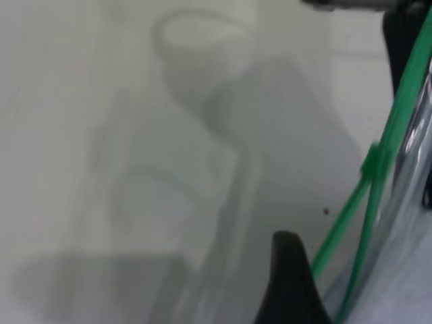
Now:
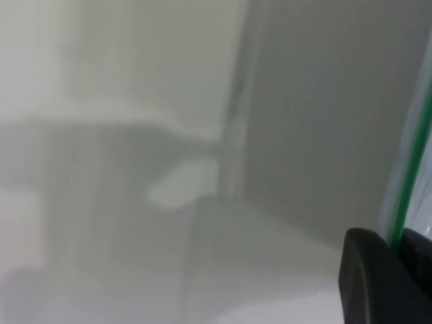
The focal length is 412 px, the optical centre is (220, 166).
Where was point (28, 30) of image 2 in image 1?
out of view
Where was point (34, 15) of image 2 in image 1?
out of view
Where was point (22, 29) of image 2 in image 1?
out of view
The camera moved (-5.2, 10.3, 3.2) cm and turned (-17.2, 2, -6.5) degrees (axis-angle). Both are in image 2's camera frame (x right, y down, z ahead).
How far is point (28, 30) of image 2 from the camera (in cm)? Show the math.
In image 1: out of view, so can't triangulate
Estimated depth: about 19.3 cm
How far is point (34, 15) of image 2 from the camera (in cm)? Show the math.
In image 1: out of view, so can't triangulate
Estimated depth: about 19.3 cm
